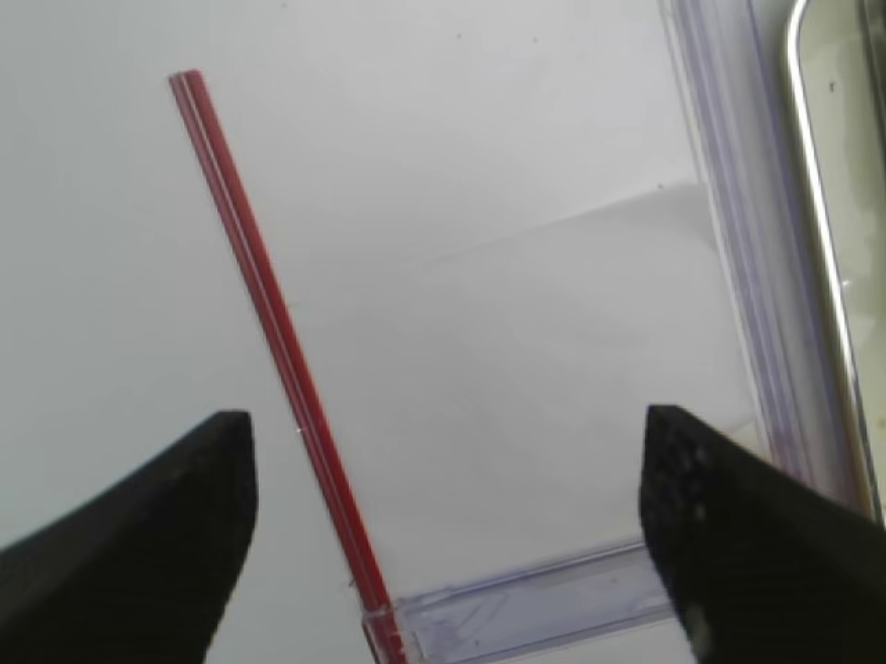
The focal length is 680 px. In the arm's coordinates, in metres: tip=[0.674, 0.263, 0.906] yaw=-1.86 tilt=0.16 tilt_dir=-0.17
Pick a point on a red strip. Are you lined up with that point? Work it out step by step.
Red strip: at (285, 342)
Spot straight below the gripper: (449, 303)
Gap right in the picture ≈ -0.060 m
Gap up in the picture ≈ -0.014 m
Picture right, in the arm's axes = (cos(yaw), sin(yaw)) = (cos(-1.86), sin(-1.86)) = (-0.285, -0.958)
Picture up, in the arm's axes = (-sin(yaw), cos(yaw)) = (0.958, -0.285)
Move = gap right · picture right + gap up · picture up = -0.060 · (-0.285, -0.958) + (-0.014) · (0.958, -0.285) = (0.004, 0.061) m
Goal = tip + move = (0.674, 0.263) + (0.004, 0.061) = (0.678, 0.324) m
Distance to move = √(0.004² + 0.061²) = 0.061 m
Lined up (within 0.02 m)? 0.061 ≥ 0.02, so no
